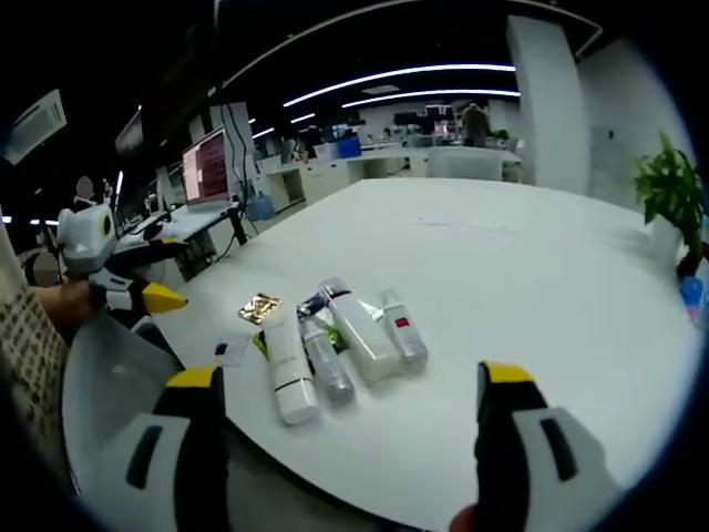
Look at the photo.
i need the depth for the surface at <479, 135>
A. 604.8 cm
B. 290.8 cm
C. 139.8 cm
B. 290.8 cm
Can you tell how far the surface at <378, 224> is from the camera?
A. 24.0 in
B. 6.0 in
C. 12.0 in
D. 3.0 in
A. 24.0 in
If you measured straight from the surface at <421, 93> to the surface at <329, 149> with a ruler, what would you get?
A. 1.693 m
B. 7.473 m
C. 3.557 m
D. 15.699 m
C. 3.557 m
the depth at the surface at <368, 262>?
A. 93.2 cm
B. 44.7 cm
B. 44.7 cm
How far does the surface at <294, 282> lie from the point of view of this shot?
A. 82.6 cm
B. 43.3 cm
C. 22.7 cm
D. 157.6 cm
B. 43.3 cm
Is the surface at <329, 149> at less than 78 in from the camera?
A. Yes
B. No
B. No
